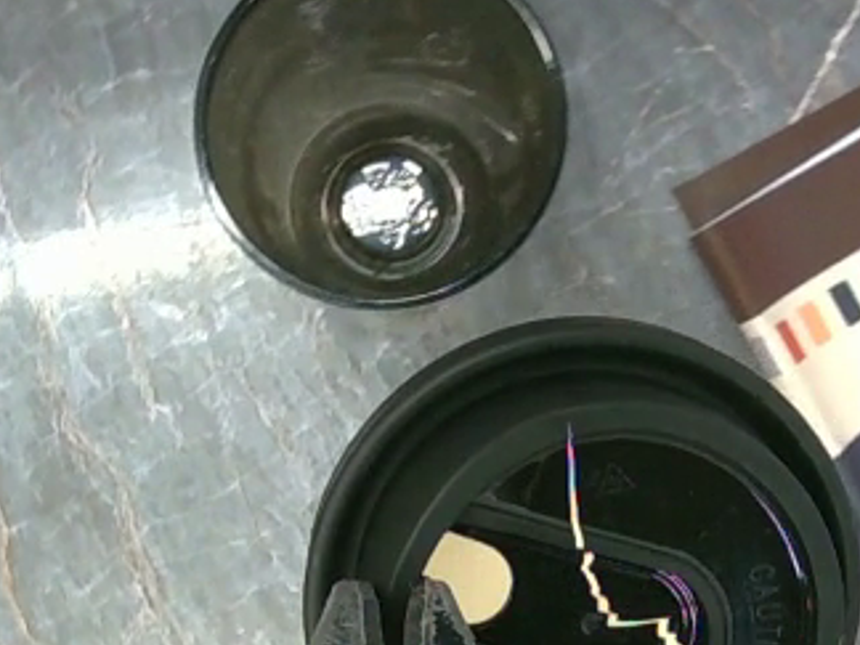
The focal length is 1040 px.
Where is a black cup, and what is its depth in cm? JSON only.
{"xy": [386, 120], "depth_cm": 33.4}
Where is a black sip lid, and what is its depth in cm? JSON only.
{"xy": [630, 572], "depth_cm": 16.4}
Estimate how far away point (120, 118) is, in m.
0.34
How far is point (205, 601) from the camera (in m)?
0.34
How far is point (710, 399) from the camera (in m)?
0.16
